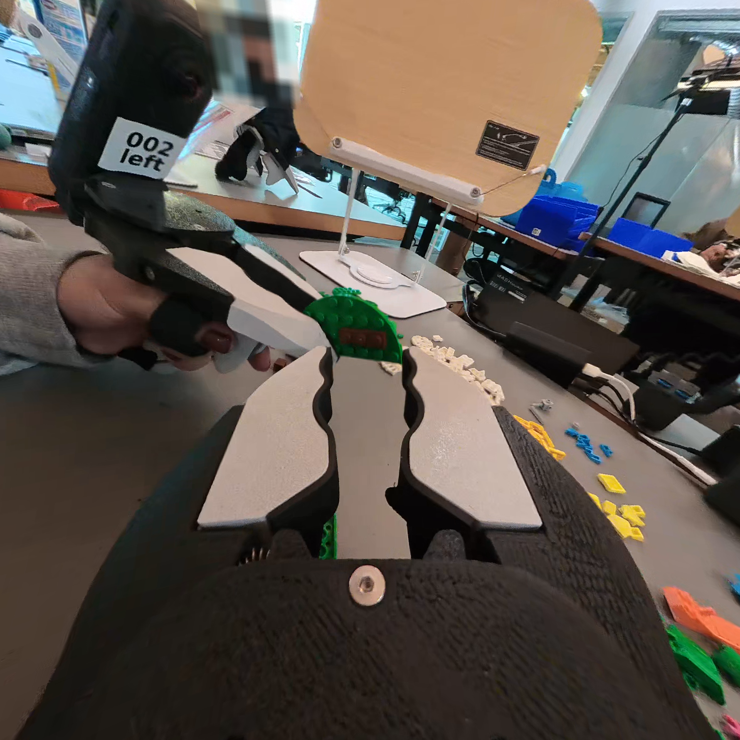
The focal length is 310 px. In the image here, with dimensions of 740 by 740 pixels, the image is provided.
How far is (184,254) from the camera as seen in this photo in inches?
5.80

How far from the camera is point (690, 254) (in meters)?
1.30

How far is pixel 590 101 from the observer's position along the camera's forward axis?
9.602 ft

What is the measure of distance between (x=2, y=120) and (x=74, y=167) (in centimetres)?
46.0

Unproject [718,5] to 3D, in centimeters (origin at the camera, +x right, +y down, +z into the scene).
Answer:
(257.9, -269.9, 229.7)

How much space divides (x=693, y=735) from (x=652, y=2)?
4.51 metres

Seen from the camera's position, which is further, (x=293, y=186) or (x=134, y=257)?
(x=293, y=186)

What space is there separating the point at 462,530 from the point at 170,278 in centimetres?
14.6

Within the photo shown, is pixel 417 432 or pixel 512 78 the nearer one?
pixel 417 432

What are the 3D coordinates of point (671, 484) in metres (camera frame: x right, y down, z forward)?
(0.293, 0.111, 0.301)

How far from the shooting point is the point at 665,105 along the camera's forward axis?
8.989ft

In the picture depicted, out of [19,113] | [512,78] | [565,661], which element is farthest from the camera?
[19,113]

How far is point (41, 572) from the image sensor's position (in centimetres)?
12.6

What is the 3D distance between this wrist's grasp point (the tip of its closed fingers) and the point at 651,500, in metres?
0.30

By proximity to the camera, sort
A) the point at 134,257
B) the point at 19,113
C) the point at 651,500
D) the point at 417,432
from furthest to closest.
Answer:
the point at 19,113 > the point at 651,500 > the point at 134,257 > the point at 417,432

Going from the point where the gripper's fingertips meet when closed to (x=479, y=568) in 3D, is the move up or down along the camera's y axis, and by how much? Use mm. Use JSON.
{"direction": "down", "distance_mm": 41}

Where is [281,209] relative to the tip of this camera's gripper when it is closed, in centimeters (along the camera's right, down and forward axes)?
(-15.4, -27.5, 40.1)

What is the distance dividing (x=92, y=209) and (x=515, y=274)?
7.057ft

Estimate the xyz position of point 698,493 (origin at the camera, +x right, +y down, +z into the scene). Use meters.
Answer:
(0.319, 0.120, 0.301)

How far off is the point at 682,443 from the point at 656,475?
0.12m

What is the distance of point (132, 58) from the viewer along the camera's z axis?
0.421 feet

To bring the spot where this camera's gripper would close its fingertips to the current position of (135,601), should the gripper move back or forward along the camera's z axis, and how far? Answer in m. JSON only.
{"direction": "back", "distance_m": 0.093}

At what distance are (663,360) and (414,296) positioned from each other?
1.39 meters

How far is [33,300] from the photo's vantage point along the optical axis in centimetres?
15.6

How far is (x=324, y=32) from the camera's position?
0.38 meters

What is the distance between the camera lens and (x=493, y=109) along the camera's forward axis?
38.8cm
